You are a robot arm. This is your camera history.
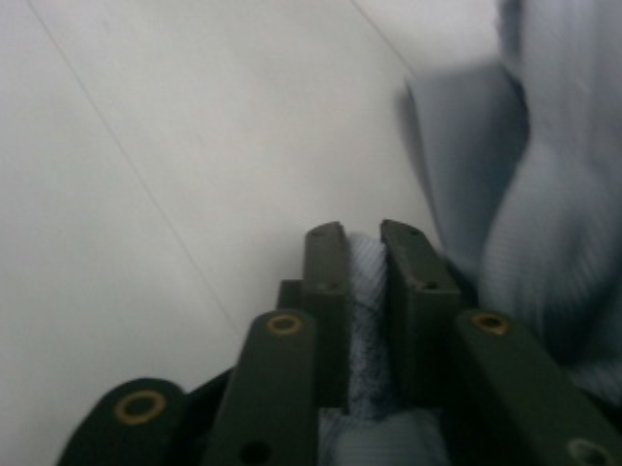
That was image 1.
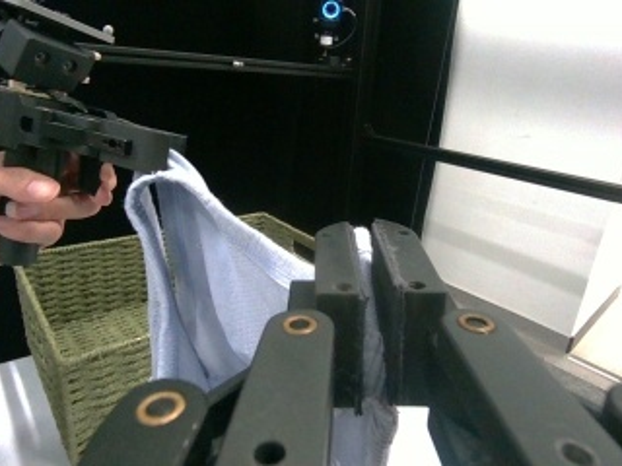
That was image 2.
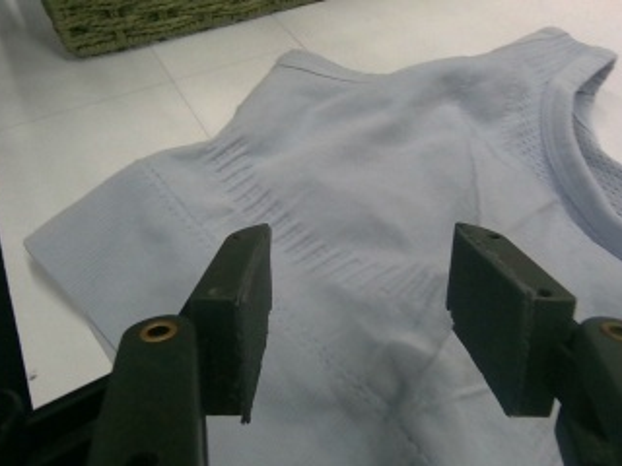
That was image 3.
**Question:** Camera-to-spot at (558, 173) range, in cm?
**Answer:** 20.5 cm

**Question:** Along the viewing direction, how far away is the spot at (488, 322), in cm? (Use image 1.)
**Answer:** 6.9 cm

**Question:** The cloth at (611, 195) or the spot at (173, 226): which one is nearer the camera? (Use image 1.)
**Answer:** The cloth at (611, 195)

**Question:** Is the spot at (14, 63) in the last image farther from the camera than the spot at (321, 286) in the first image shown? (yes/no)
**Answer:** Yes

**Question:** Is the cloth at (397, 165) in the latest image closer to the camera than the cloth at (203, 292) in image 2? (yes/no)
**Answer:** No

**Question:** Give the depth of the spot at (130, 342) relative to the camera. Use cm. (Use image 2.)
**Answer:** 39.0 cm

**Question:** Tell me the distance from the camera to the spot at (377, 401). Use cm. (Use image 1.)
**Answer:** 8.2 cm

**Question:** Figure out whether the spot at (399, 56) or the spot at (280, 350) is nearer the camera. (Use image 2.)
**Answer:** The spot at (280, 350)

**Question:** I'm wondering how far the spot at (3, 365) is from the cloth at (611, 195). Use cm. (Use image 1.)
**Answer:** 14.2 cm

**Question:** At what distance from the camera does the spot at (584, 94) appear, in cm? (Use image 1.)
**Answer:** 8.6 cm

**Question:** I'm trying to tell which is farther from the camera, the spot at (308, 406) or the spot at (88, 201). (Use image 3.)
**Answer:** The spot at (88, 201)

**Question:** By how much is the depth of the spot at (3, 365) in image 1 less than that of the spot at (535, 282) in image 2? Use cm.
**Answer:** 164.6 cm

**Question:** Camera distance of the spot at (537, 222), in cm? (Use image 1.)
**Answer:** 8.6 cm

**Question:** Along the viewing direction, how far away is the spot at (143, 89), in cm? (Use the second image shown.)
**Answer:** 120.2 cm

